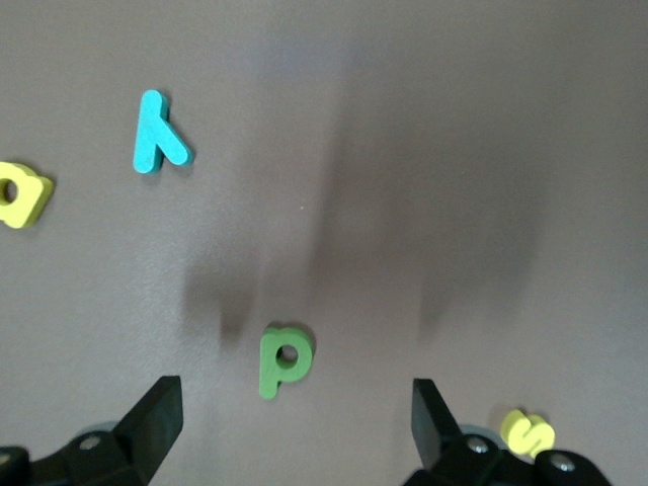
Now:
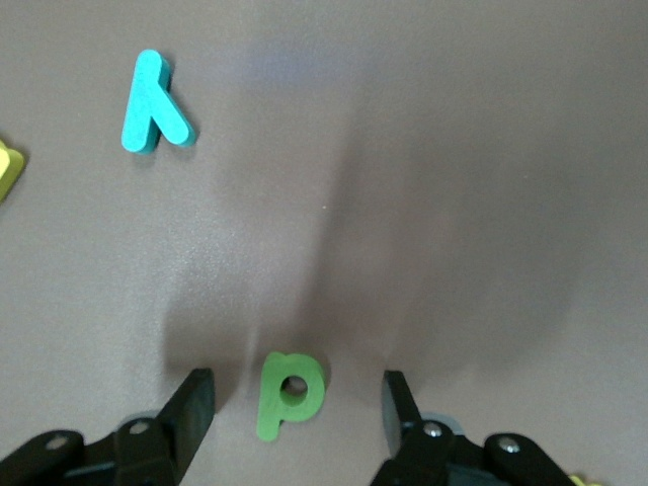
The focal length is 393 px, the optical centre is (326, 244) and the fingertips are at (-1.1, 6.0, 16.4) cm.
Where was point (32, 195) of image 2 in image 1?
[61, 213]
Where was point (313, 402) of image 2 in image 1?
[303, 365]
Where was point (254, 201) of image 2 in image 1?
[245, 207]
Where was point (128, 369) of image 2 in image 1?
[150, 350]
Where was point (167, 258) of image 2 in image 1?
[176, 257]
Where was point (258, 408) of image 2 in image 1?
[259, 373]
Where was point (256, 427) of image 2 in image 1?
[259, 388]
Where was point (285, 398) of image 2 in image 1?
[280, 363]
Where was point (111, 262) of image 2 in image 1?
[130, 264]
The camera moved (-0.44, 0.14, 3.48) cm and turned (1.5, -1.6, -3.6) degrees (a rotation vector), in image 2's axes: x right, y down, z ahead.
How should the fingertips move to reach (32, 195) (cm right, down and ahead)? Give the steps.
Match in image 1: (61, 213)
Lens distortion: small
With the camera's turn undone = (61, 213) rotated by (-1.5, 1.6, 3.6) degrees = (79, 208)
Shift in x = 79 - 32 = 47 px
Pixels from centre = 79 - 326 = -247 px
Depth = (focal length * move right - pixels from centre * move ahead) / shift = (393 * (-0.44) - (-247) * 3.48) / 47 = (-172.92 - (-859.56)) / 47 = 686.64 / 47 = 14.6 cm
Right of the camera ~ -11.1 cm
Down from the camera ~ -1.8 cm
Offset = (right, down, depth) - fingertips = (-11.1, -1.8, 14.6) - (-1.1, 6.0, 16.4) = (-10.0, -7.8, -1.8) cm
Would the fingertips close on that exact spot? no
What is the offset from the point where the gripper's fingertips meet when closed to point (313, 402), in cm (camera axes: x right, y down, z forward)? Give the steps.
Match in image 1: (303, 365)
Lens distortion: small
With the camera's turn undone = (303, 365) rotated by (-1.5, 1.6, 3.6) degrees = (306, 375)
Shift in y = 375 - 402 = -27 px
Pixels from centre = 375 - 244 = 131 px
Depth = (focal length * move down - pixels from centre * move ahead) / shift = (393 * 0.14 - 131 * 3.48) / (-27) = (55.02 - 455.88) / (-27) = -400.86 / (-27) = 14.8 cm
Right of the camera = (x - centre x) * depth / focal length = (313 - 326) * 14.8 / 393 = -0.5 cm
Down from the camera = (y - centre y) * depth / focal length = (402 - 244) * 14.8 / 393 = 6.0 cm
Offset = (right, down, depth) - fingertips = (-0.5, 6.0, 14.8) - (-1.1, 6.0, 16.4) = (0.6, 0.0, -1.6) cm
Would the fingertips close on that exact spot? yes
